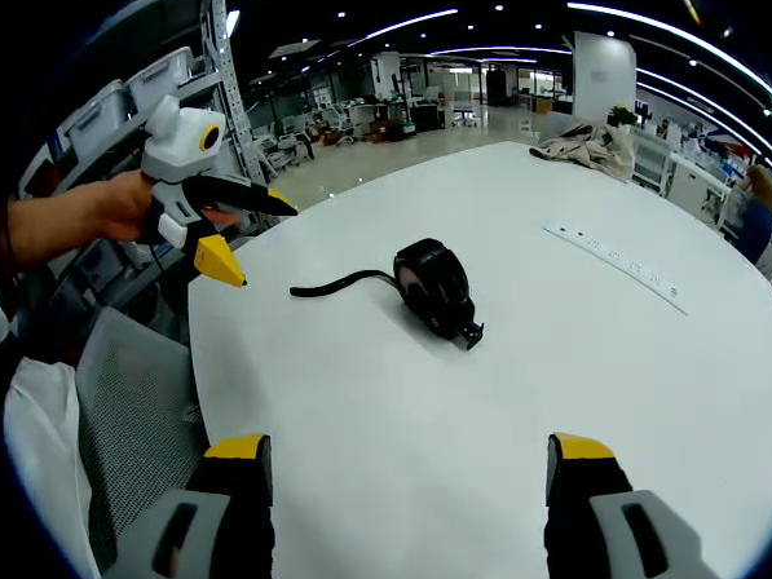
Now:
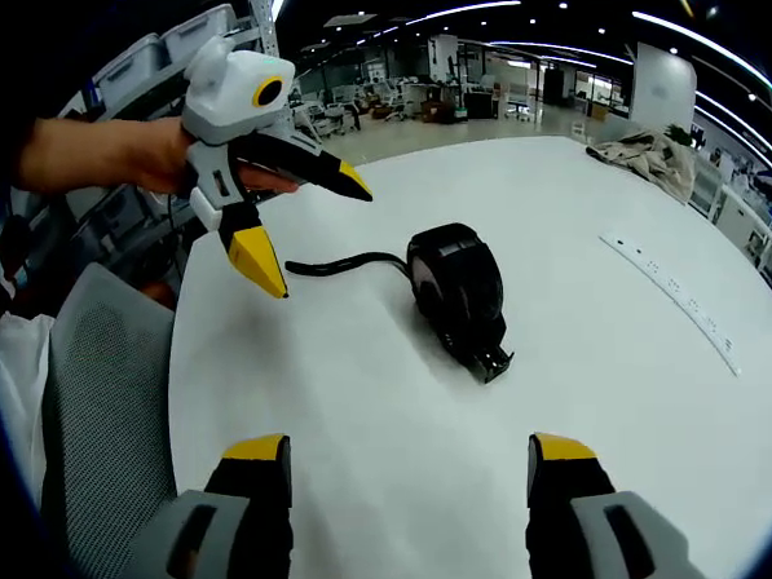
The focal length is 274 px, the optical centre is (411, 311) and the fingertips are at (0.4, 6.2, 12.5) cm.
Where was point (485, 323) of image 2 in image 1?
[459, 305]
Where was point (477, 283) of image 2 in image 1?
[449, 277]
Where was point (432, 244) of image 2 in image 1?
[413, 256]
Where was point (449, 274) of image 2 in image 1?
[428, 275]
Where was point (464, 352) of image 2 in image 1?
[448, 329]
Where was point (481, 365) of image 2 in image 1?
[462, 336]
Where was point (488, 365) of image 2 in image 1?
[467, 336]
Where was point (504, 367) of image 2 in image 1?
[479, 336]
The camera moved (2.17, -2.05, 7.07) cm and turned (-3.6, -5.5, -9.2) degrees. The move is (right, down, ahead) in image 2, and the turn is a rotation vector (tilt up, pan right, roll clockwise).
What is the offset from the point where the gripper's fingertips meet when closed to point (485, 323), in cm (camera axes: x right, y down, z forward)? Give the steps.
Same point in image 1: (459, 305)
Lens distortion: small
With the camera's turn undone = (459, 305) rotated by (3.6, 5.5, 9.2) degrees = (488, 298)
Shift in y = 298 - 323 = -25 px
Pixels from centre = 298 - 311 = -13 px
Depth = (focal length · move down - pixels from centre · move ahead) / shift = (274 · (-2.05) - (-13) · 7.07) / (-25) = (-561.7 - (-91.91)) / (-25) = -469.79 / (-25) = 18.8 cm
Right of the camera = (x - centre x) · depth / focal length = (485 - 411) · 18.8 / 274 = 5.1 cm
Down from the camera = (y - centre y) · depth / focal length = (323 - 311) · 18.8 / 274 = 0.8 cm
Offset = (right, down, depth) - fingertips = (5.1, 0.8, 18.8) - (0.4, 6.2, 12.5) = (4.7, -5.4, 6.3) cm
Between the fingers? no
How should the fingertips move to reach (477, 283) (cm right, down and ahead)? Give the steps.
Same point in image 1: (449, 277)
Lens distortion: too large to triangulate
Depth ≈ 17.1 cm
Right of the camera ≈ 4.3 cm
Down from the camera ≈ -1.7 cm
Offset = (right, down, depth) - fingertips = (4.3, -1.7, 17.1) - (0.4, 6.2, 12.5) = (3.9, -7.9, 4.6) cm
Between the fingers? no
